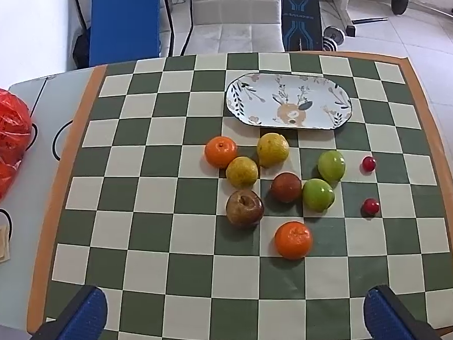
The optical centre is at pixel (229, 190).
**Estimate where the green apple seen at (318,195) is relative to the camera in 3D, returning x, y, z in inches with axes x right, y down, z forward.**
5.7, 0.0, 20.9

